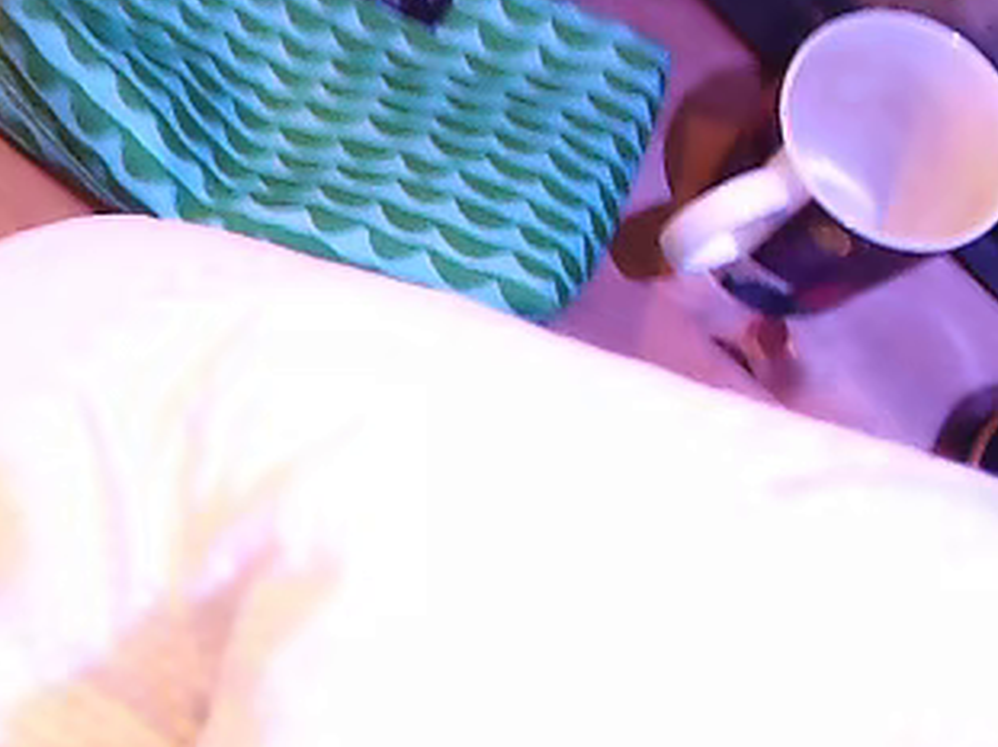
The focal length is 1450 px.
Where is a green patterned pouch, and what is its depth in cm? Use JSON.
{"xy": [219, 36], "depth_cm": 50.0}
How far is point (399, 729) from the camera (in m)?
0.087
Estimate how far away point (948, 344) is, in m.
0.538
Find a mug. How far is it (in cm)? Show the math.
Position in the image: (896, 165)
Edge pixels: (779, 123), (946, 249)
Apparent span = √((946 − 779)² + (249 − 123)²) = 209 px
True span ≈ 6.5 cm
Distance = focal length × true span ÷ apparent span = 1450 × 6.5 ÷ 209 = 45.1 cm
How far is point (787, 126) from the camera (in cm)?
45.9
